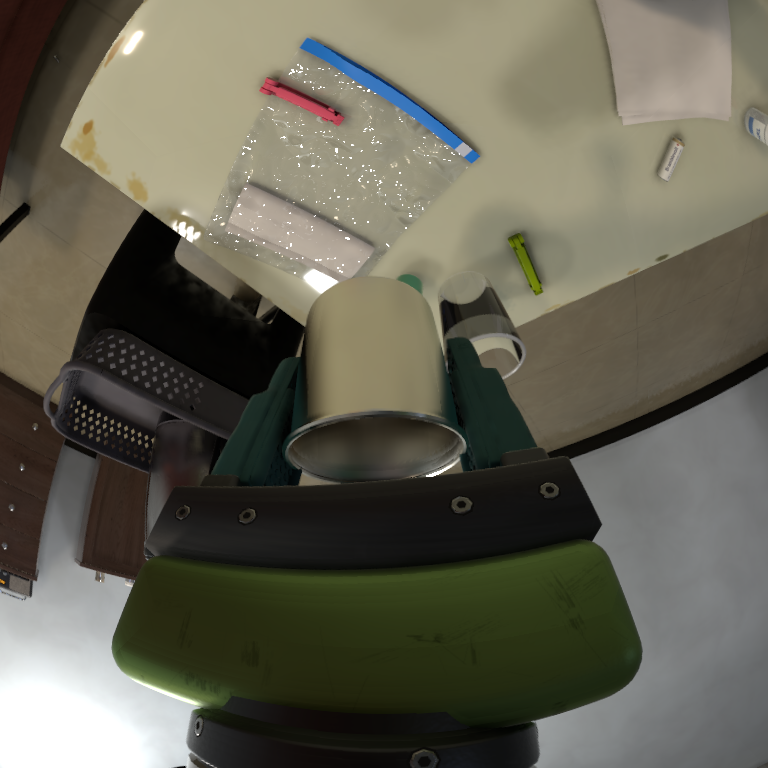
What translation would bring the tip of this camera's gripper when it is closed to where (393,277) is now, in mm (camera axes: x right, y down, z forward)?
(13, -106, 186)

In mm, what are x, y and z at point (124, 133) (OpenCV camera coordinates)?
(-221, -213, 167)

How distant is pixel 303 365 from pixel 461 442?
2.40 inches

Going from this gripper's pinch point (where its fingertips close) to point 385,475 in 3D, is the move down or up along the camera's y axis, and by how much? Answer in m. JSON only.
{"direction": "down", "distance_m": 0.044}

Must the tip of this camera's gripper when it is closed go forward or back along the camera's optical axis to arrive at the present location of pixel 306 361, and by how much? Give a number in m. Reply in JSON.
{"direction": "back", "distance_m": 0.039}

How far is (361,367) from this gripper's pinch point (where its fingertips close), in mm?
54

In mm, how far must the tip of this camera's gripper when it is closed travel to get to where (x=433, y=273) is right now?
221

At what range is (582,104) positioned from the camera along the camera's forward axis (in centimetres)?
17.6

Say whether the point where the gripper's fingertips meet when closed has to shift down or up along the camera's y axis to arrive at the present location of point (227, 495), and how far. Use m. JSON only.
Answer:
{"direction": "down", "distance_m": 0.030}

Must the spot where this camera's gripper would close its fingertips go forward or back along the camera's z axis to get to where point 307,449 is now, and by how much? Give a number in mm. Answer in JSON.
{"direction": "back", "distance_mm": 26}

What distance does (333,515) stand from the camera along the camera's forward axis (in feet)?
0.20

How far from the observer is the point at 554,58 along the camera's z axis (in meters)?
0.15

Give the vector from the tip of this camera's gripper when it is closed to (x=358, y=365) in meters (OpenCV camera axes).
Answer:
(-0.005, -0.001, -0.053)

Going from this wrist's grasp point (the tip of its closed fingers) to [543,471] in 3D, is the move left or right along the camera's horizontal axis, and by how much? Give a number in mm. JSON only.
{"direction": "right", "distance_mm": 36}

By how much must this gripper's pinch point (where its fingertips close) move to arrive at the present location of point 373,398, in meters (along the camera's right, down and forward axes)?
(0.000, 0.009, -0.060)

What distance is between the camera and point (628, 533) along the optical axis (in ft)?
4.77

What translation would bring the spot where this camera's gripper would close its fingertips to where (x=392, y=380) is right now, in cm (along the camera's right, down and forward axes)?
(0.6, 0.4, -5.6)

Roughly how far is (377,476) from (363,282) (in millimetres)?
80

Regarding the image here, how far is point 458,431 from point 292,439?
0.05 m

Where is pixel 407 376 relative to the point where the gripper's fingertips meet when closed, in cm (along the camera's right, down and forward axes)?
(1.0, 0.2, -5.3)
